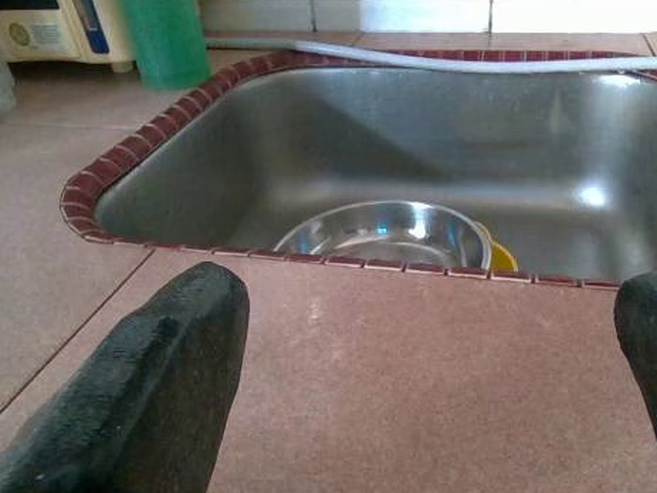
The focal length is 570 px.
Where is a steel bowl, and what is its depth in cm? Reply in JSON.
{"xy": [383, 230], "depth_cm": 48.5}
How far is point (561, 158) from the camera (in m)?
0.565
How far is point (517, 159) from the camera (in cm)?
57.7
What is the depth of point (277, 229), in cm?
58.3
